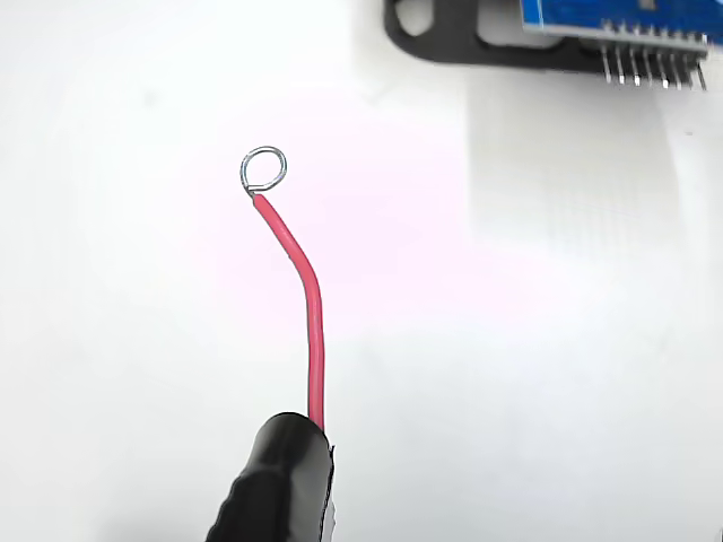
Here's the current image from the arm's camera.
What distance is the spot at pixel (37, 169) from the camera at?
33.9 cm.
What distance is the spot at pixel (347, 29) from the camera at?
36.7 cm.
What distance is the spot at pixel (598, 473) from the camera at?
25.6 cm.
